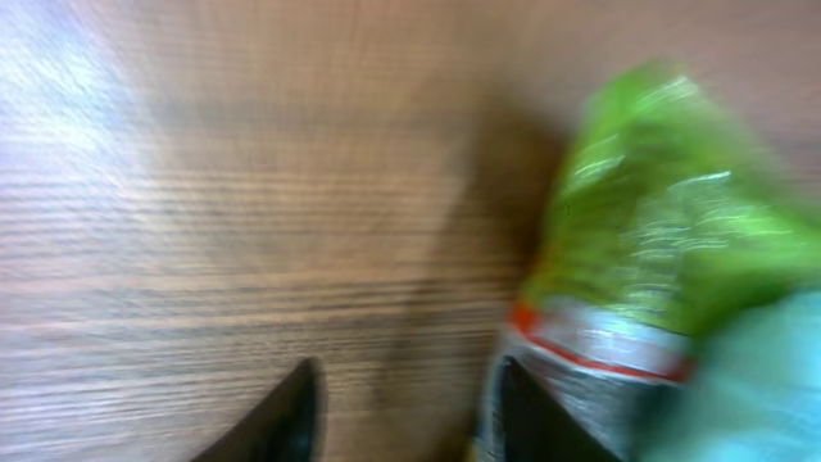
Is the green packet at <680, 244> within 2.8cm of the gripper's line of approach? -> Nope
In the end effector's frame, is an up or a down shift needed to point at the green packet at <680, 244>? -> Up
